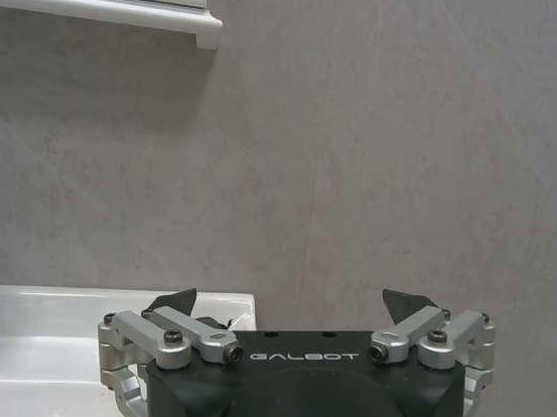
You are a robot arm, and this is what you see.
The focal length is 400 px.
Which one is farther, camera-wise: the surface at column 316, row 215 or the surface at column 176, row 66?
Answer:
the surface at column 316, row 215
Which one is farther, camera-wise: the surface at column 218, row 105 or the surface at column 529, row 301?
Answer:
the surface at column 529, row 301
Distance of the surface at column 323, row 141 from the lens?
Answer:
0.60m
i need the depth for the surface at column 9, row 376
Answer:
0.48m
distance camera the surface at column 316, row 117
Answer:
0.59m
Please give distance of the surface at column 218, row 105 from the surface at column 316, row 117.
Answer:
0.15m
